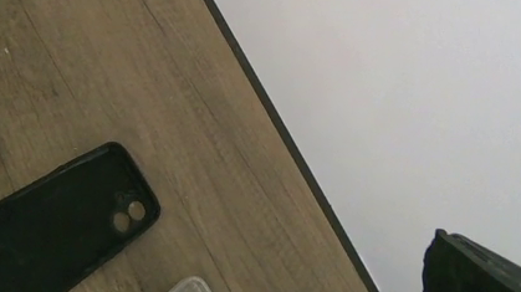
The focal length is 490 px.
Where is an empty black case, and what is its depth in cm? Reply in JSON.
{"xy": [55, 231], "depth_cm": 34.3}
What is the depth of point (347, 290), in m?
0.505
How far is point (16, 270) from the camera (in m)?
0.316
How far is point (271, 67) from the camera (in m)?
0.587
